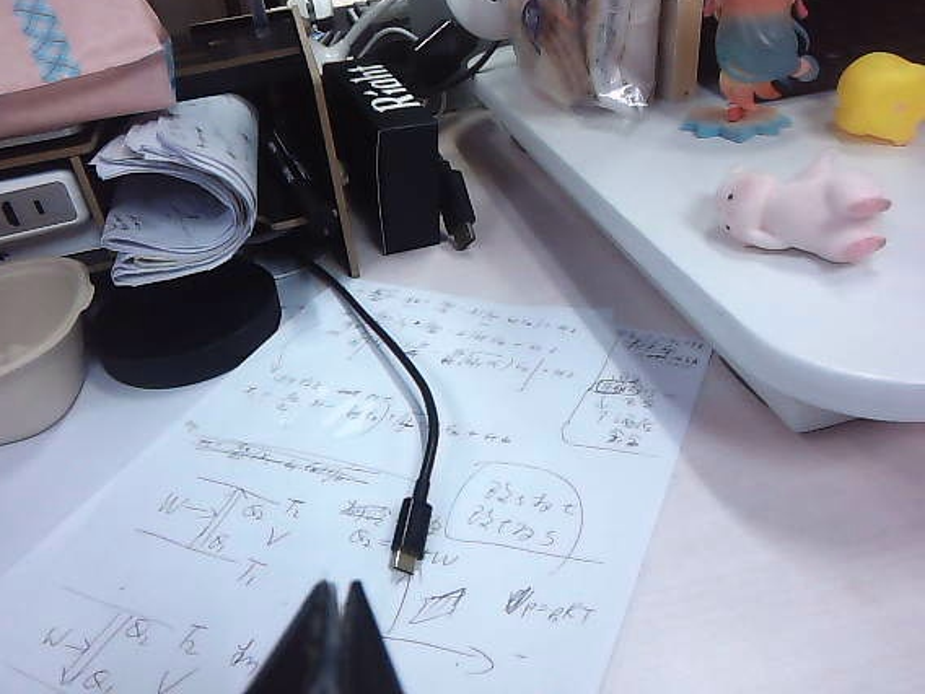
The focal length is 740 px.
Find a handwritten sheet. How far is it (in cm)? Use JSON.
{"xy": [166, 588], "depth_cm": 27.2}
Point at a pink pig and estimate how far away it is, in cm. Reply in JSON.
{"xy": [818, 212], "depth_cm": 27.2}
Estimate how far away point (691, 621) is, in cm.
23.7
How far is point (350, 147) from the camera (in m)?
0.455
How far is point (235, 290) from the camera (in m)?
0.408
